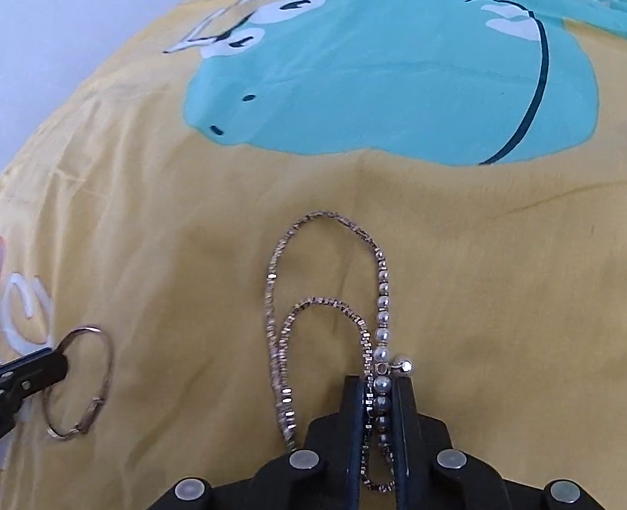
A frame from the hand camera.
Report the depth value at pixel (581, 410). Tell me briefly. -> Depth: 8.5 centimeters.
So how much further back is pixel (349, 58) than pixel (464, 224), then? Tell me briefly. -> Just about 10.3 centimeters.
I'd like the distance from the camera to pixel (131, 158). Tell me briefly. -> 25.1 centimeters or so.
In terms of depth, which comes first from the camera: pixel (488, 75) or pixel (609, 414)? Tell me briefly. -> Pixel (609, 414), it seems.
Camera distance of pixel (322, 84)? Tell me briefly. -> Roughly 21.9 centimeters from the viewpoint.
